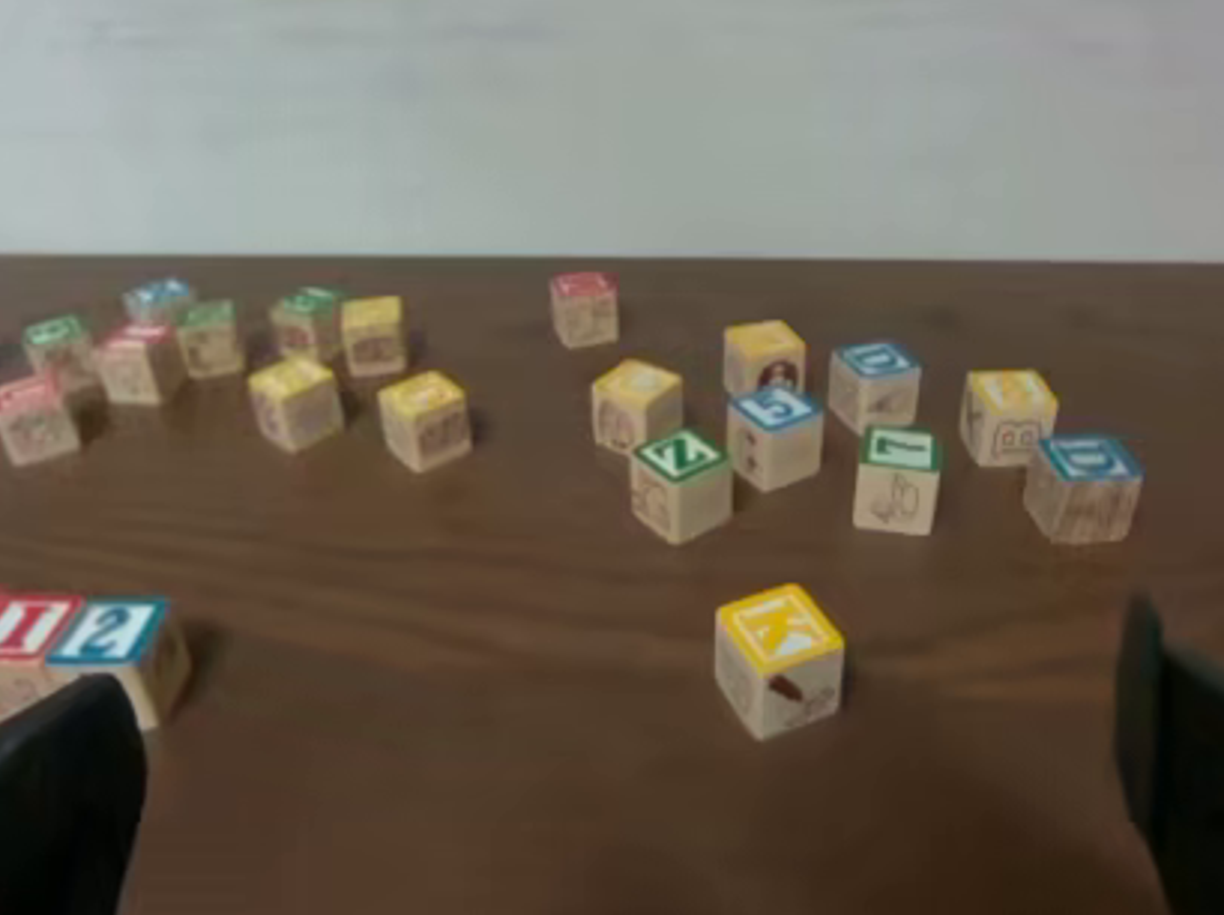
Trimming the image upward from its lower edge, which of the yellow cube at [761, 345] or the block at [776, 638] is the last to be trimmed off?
the yellow cube
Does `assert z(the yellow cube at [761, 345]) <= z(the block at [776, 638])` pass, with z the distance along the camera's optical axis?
no
